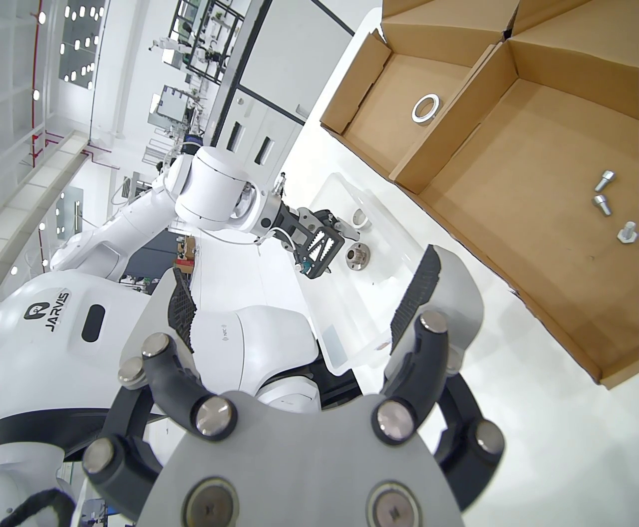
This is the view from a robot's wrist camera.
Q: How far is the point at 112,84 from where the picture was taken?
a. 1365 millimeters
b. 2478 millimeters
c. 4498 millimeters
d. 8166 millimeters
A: c. 4498 millimeters
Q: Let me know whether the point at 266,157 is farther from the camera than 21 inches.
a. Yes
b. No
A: a. Yes
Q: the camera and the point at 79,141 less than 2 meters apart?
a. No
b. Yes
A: a. No
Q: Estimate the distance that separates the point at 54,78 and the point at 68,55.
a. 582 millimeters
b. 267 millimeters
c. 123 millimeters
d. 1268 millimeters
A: a. 582 millimeters
